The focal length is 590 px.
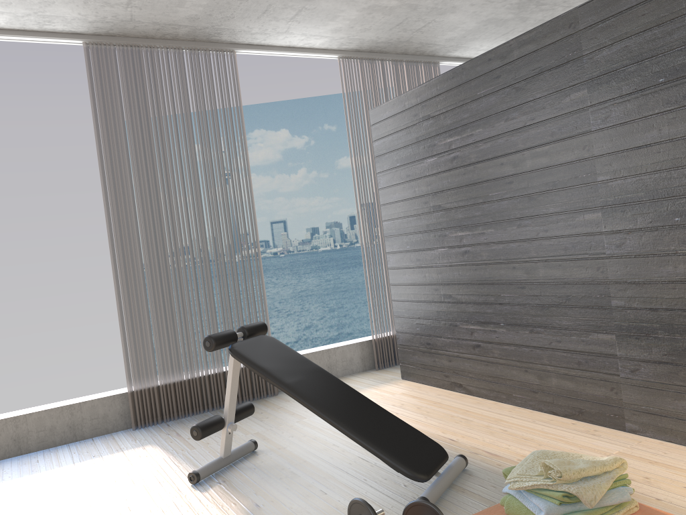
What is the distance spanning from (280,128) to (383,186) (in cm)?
3024

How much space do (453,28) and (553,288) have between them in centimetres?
260

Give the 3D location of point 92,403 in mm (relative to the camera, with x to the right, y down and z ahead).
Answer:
(-1739, 1010, 4117)

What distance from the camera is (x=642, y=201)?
2778 mm

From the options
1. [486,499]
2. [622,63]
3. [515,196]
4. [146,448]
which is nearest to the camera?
[486,499]

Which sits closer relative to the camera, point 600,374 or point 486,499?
point 486,499

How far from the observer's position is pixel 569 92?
3.05m

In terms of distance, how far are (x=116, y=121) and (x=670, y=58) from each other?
343 centimetres

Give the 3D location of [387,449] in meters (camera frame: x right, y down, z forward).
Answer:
(0.19, 0.82, 2.55)

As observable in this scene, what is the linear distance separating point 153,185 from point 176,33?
1100 millimetres

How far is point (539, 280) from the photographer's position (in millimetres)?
3367

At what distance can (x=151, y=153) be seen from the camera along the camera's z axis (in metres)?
4.32

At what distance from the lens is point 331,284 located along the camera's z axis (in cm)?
3396

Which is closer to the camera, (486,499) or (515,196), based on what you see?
(486,499)

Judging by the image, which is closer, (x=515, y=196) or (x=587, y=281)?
(x=587, y=281)

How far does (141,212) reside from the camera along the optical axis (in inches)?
168

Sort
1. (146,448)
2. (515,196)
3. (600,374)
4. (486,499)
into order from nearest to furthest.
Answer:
(486,499) → (600,374) → (515,196) → (146,448)

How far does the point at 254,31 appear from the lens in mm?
4417

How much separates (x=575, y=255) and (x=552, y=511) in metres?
1.47

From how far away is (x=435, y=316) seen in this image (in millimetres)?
4249

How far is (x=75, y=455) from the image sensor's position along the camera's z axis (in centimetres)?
375

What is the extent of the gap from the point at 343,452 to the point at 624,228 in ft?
6.02

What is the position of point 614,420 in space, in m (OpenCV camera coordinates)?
(1.39, 0.83, 3.04)
